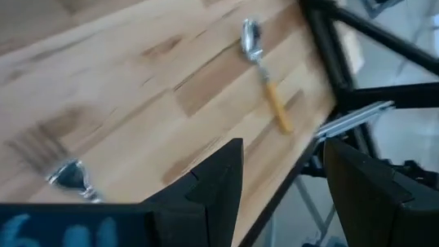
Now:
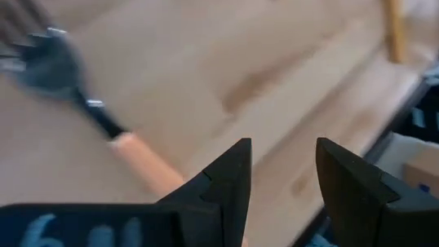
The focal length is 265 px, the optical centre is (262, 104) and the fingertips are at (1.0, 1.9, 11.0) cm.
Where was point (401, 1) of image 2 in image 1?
[280, 97]
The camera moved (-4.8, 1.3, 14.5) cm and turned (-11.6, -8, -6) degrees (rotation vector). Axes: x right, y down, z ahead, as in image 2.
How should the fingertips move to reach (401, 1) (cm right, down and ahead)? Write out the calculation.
In image 1: (280, 97)
Lens distortion: small
Without the rotation = (280, 97) rotated by (11.6, 8, 6) degrees = (322, 46)
Shift in x = 322 − 401 = -79 px
Pixels from centre = 322 − 262 = 60 px
Depth = (focal length × move right − pixels from centre × move ahead) / shift = (265 × (-4.8) − 60 × 14.5) / (-79) = (-1272 − 870) / (-79) = -2142 / (-79) = 27.1 cm
Right of the camera ≈ 14.4 cm
Down from the camera ≈ -10.7 cm
Offset = (right, down, depth) − fingertips = (14.4, -10.7, 27.1) − (1.0, 1.9, 11.0) = (13.4, -12.6, 16.1) cm
Between the fingers? no
